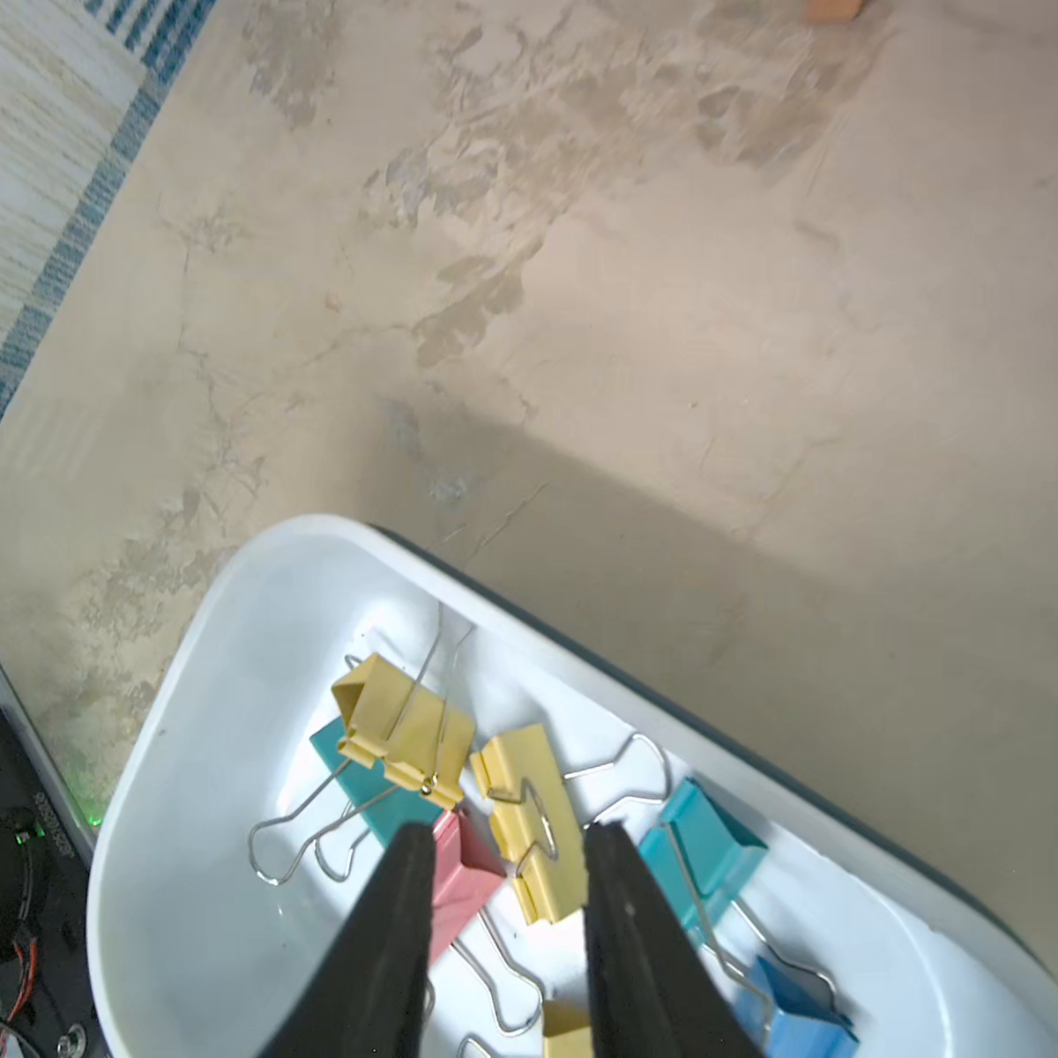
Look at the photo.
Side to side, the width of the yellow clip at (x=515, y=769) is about 3 cm.
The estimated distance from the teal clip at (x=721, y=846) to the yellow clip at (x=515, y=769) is 6 cm.
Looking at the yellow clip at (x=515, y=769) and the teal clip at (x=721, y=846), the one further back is the yellow clip.
